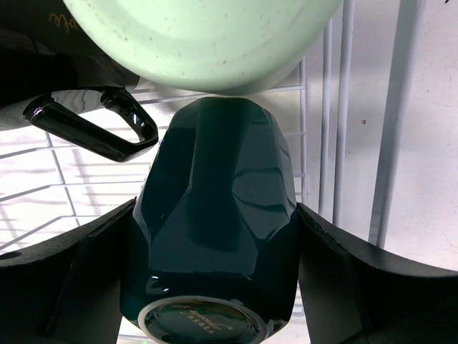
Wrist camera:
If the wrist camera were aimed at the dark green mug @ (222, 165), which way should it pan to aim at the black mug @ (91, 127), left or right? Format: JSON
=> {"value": "left"}
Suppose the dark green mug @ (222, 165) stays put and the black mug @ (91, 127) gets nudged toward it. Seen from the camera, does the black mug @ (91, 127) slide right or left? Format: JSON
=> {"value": "right"}
